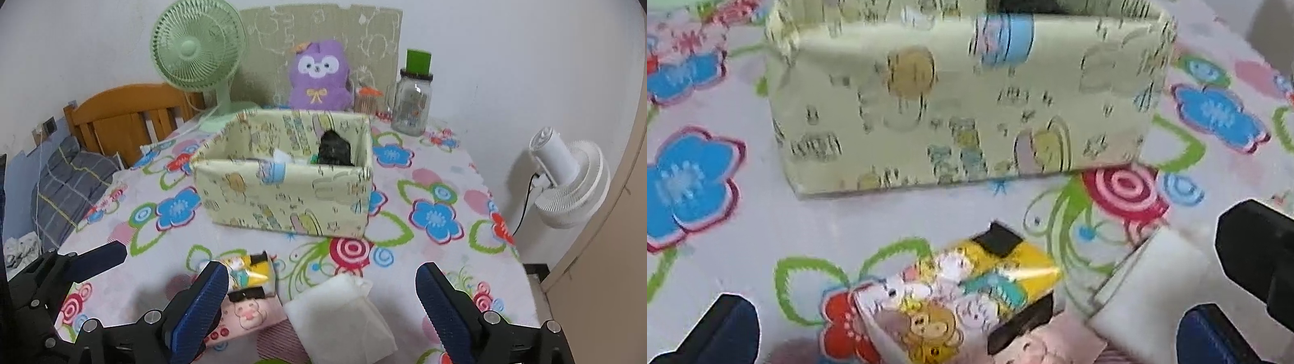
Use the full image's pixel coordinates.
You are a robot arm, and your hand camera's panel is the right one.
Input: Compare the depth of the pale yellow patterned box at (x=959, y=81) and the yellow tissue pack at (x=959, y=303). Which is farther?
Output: the pale yellow patterned box
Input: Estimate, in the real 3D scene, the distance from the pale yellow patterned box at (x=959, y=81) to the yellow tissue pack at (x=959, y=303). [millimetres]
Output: 95 millimetres
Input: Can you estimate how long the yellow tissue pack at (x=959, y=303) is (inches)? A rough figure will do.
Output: 3 inches
